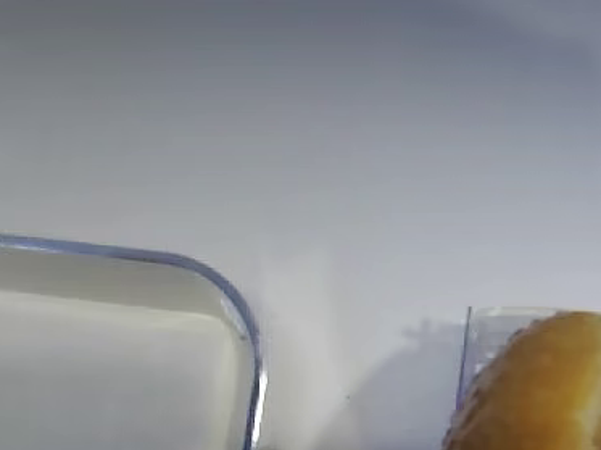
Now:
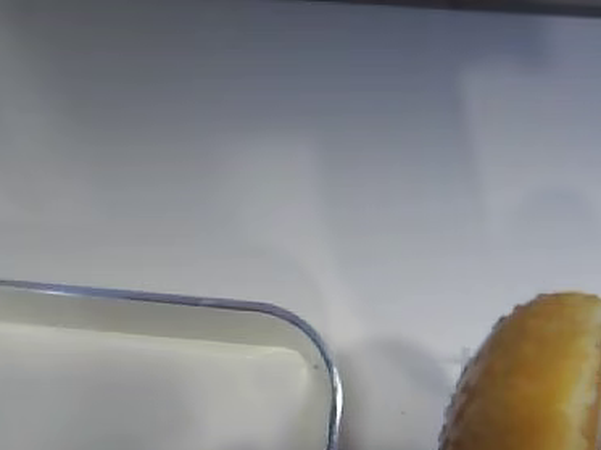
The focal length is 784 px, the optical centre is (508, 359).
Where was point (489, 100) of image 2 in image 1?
[465, 19]
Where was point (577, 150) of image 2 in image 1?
[571, 84]
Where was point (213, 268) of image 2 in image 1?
[117, 213]
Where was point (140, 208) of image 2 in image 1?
[29, 136]
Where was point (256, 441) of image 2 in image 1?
[166, 428]
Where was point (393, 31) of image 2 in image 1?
out of view
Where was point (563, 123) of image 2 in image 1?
[555, 50]
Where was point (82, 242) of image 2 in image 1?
out of view
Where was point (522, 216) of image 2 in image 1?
[503, 162]
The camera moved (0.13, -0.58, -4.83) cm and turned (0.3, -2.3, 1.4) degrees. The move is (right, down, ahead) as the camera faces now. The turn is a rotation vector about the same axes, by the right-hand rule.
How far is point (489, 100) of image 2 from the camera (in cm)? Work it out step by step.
Match in image 1: (465, 19)
Lens distortion: small
With the camera's turn undone = (465, 19) rotated by (-0.3, 2.3, -1.4) degrees = (488, 25)
Shift in y = 25 − 100 = -75 px
Pixels from centre = 25 − 359 = -334 px
Depth = (focal length × move down − pixels from centre × move ahead) ÷ shift = (784 × (-0.58) − (-334) × (-4.83)) ÷ (-75) = (-454.72 − 1613.22) ÷ (-75) = -2067.94 ÷ (-75) = 27.6 cm
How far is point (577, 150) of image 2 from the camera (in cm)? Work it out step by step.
Match in image 1: (571, 84)
Lens distortion: small
With the camera's turn undone = (571, 84) rotated by (-0.3, 2.3, -1.4) degrees = (596, 86)
Shift in y = 86 − 150 = -64 px
Pixels from centre = 86 − 359 = -273 px
Depth = (focal length × move down − pixels from centre × move ahead) ÷ shift = (784 × (-0.58) − (-273) × (-4.83)) ÷ (-64) = (-454.72 − 1318.59) ÷ (-64) = -1773.31 ÷ (-64) = 27.7 cm
